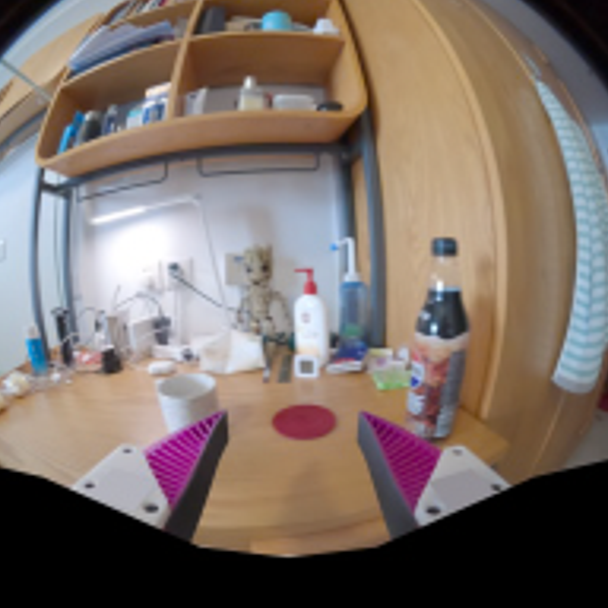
From where this photo was taken, how far away is the red cap near (308, 286) (millimetres)? Number only.

553

From where this photo was taken, how far away is the spot at pixel (438, 112) (millimetres)? Number only.

320

From where this photo was taken, how far away is the white cup near (185, 400) (millimetres)? Number only.

292

From where this photo was taken, how far away is the spot at pixel (153, 90) (millimetres)? Number only.

415

From where this photo was taken, how far away is the small round red coaster near (305, 422) (millimetres)? Number only.

360

From where this photo was taken, how far away is the white spray bottle near (311, 324) (millimetres)? Number only.

549

What depth does the camera see the spot at pixel (324, 156) at (millimetres)? Number only.

746

